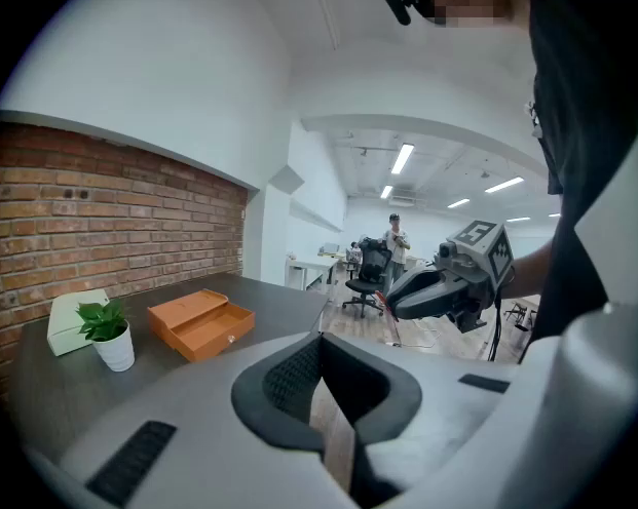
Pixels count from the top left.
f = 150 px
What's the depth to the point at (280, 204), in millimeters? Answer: 1432 mm or so.
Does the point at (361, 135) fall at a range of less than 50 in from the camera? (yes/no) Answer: No
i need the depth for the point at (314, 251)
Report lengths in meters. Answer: I'd estimate 3.442 m.
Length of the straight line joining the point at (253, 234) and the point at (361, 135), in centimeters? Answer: I get 291.4 cm.
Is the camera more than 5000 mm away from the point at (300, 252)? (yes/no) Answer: No
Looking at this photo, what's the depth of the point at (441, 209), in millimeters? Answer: Depth: 4946 mm.
